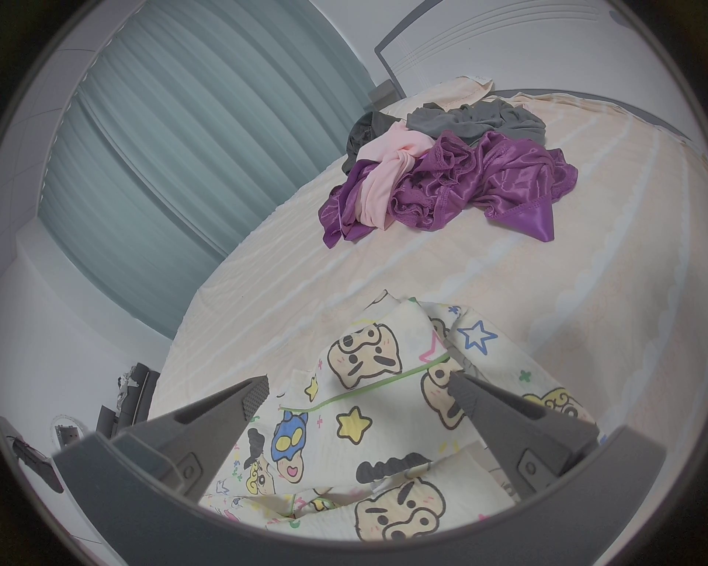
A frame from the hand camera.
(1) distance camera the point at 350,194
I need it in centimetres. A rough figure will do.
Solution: 26 cm
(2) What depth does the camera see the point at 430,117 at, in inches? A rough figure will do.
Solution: 10 in
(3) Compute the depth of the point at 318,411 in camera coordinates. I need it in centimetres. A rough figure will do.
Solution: 12 cm
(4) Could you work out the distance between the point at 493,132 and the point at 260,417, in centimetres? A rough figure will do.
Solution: 43 cm
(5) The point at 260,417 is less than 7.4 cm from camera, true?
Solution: no
